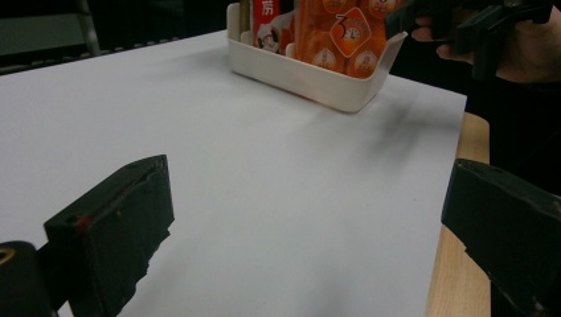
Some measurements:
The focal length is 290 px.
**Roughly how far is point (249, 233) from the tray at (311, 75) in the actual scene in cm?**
23.7 centimeters.

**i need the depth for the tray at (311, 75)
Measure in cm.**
36.9 centimeters.

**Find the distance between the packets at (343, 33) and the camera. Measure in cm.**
35.5 centimeters.

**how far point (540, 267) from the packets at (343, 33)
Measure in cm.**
34.4 centimeters.

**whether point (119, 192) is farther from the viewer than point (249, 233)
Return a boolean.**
False

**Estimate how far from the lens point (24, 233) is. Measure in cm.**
18.3 centimeters.

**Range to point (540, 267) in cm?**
6.1 centimeters.

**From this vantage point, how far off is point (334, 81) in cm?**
35.6 centimeters.

